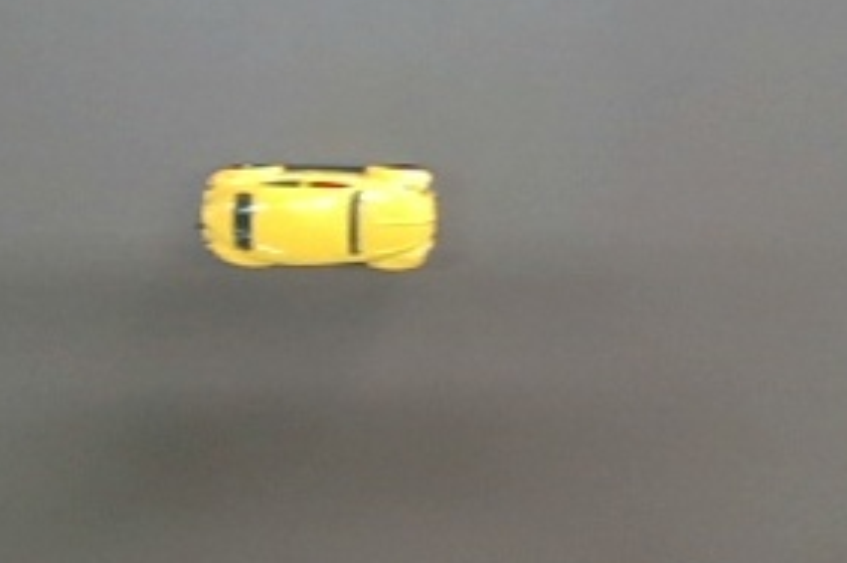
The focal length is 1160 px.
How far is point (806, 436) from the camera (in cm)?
57.3
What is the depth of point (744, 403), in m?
0.569
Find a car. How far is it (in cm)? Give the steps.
Pixel: (317, 221)
Edge pixels: (201, 217), (436, 217)
Size in pixels = 436 - 201 = 235 px
True size ~ 10.9 cm
Depth = focal length * true size / size in pixels = 1160 * 10.9 / 235 = 53.8 cm
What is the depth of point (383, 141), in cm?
54.8
